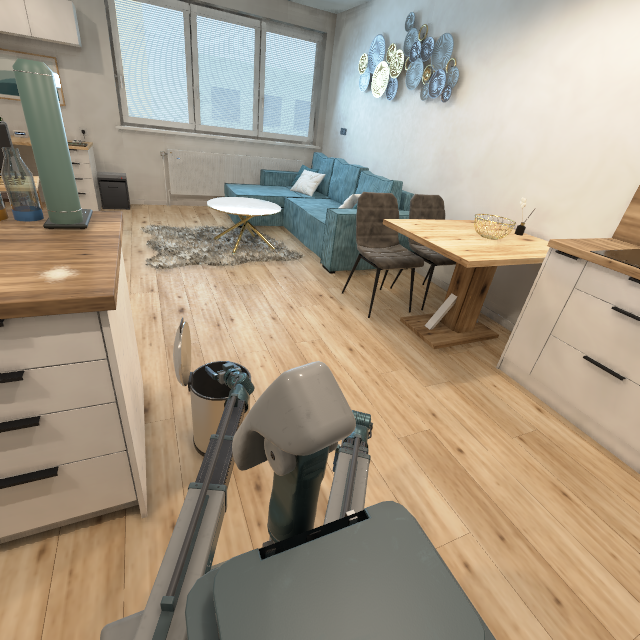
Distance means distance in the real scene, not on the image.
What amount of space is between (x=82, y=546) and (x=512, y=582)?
4.831ft

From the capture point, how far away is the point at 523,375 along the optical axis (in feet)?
7.423

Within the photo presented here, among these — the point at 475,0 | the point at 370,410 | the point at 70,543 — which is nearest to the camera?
the point at 70,543

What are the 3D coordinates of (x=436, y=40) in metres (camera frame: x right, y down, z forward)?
(1.093, -2.622, 3.342)

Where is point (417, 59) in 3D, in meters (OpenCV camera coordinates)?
(0.969, -2.588, 3.538)

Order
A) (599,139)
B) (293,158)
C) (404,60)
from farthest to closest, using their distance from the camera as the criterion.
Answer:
(293,158)
(404,60)
(599,139)

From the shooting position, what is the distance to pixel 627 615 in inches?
47.14

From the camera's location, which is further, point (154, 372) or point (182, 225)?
point (182, 225)

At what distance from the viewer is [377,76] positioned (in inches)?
161.95

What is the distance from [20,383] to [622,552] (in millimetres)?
2124

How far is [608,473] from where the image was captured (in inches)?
68.12

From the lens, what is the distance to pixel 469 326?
8.985 ft

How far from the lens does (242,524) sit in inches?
51.52

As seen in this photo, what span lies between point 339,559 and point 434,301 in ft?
10.294

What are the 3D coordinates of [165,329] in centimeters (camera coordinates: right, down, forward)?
(-102.4, 6.3, 236.0)

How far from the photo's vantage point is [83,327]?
0.880 m

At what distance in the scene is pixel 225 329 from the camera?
244.7cm

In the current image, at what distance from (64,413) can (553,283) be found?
2323 mm

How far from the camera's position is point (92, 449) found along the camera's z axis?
1062mm

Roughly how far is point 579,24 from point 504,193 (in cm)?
106.6

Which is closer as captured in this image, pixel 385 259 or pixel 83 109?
pixel 385 259

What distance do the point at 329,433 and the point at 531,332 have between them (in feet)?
7.388

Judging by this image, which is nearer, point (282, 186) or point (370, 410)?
point (370, 410)
